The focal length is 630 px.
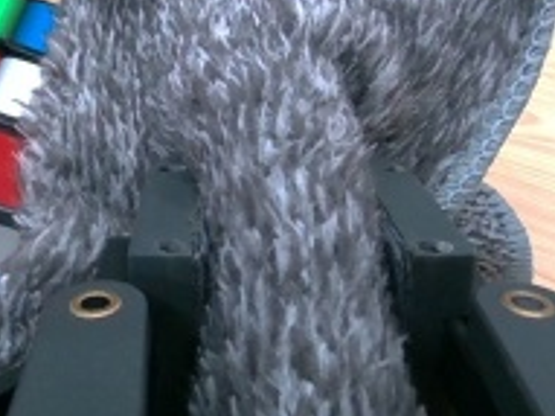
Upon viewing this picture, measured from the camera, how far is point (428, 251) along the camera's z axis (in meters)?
0.079

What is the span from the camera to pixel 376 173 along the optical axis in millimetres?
98

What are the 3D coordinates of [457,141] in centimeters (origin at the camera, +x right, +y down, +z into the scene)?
(3.6, -1.4, 13.1)

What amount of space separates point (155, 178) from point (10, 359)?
3.3 centimetres

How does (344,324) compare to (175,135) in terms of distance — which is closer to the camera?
(344,324)

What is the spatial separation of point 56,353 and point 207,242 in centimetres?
2.6

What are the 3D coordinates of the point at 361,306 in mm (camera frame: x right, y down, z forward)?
(10, 12, 77)

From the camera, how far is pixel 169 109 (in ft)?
0.330

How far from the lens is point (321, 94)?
93 mm

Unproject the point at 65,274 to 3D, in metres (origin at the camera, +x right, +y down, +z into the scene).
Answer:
(-0.032, 0.010, 0.093)

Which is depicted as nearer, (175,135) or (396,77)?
(175,135)

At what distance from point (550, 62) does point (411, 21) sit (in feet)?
0.894

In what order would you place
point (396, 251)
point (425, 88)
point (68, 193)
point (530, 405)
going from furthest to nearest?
1. point (425, 88)
2. point (68, 193)
3. point (396, 251)
4. point (530, 405)

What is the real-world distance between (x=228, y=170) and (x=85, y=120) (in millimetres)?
36

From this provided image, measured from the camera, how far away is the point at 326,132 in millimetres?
89

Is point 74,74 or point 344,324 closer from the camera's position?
point 344,324

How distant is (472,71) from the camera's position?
0.128 metres

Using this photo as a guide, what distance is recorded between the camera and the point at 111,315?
6.7 centimetres

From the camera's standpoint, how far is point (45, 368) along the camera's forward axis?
0.197 ft

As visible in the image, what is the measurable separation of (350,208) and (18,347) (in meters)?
0.051

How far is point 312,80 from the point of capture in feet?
0.311

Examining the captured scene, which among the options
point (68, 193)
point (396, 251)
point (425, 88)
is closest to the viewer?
point (396, 251)

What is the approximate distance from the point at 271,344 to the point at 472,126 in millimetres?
76
